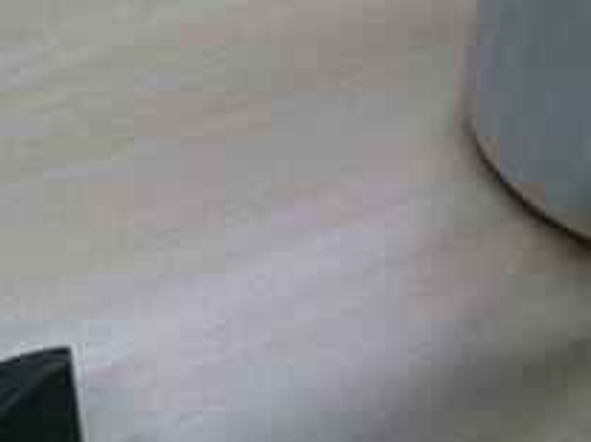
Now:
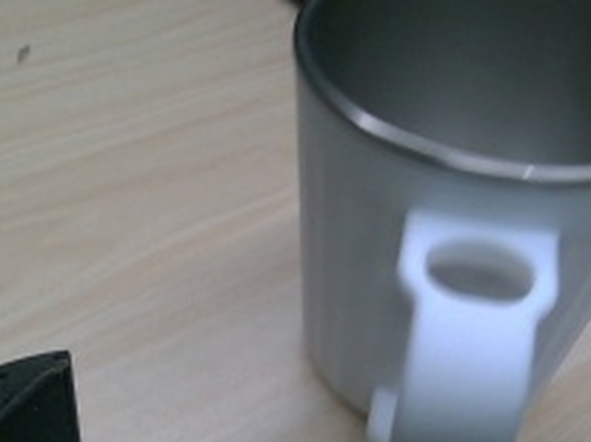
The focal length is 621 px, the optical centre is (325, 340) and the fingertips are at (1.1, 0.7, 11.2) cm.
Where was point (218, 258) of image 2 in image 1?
[336, 14]
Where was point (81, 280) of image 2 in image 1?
[141, 30]
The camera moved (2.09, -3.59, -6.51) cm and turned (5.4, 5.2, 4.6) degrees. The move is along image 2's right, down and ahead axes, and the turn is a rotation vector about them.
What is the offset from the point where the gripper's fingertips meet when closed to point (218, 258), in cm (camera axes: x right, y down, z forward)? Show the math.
Same point in image 1: (336, 14)
Lens distortion: small
Corrected for the turn = (336, 14) rotated by (-5.4, -5.2, -4.6) degrees = (257, 86)
Disparity in y = 86 - 258 = -172 px
Pixels from centre = 86 - 340 = -254 px
Depth = (focal length * move down - pixels from centre * move ahead) / disparity = (621 * (-3.59) - (-254) * (-6.51)) / (-172) = (-2229.39 - 1653.54) / (-172) = -3882.93 / (-172) = 22.6 cm
Right of the camera = (x - centre x) * depth / focal length = (218 - 325) * 22.6 / 621 = -3.9 cm
Down from the camera = (y - centre y) * depth / focal length = (258 - 340) * 22.6 / 621 = -3.0 cm
From the fingertips = (right, down, depth) - fingertips = (-3.9, -3.0, 22.6) - (1.1, 0.7, 11.2) = (-5.0, -3.7, 11.4) cm
Would the fingertips close on that exact spot? no
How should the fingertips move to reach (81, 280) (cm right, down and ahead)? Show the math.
Same point in image 1: (141, 30)
Lens distortion: small
Corrected for the turn = (141, 30) rotated by (-5.4, -5.2, -4.6) degrees = (65, 109)
Disparity in y = 109 - 280 = -171 px
Pixels from centre = 109 - 340 = -231 px
Depth = (focal length * move down - pixels from centre * move ahead) / disparity = (621 * (-3.59) - (-231) * (-6.51)) / (-171) = (-2229.39 - 1503.81) / (-171) = -3733.2 / (-171) = 21.8 cm
Right of the camera = (x - centre x) * depth / focal length = (81 - 325) * 21.8 / 621 = -8.6 cm
Down from the camera = (y - centre y) * depth / focal length = (280 - 340) * 21.8 / 621 = -2.1 cm
From the fingertips = (right, down, depth) - fingertips = (-8.6, -2.1, 21.8) - (1.1, 0.7, 11.2) = (-9.7, -2.8, 10.6) cm
Would the fingertips close on that exact spot? no
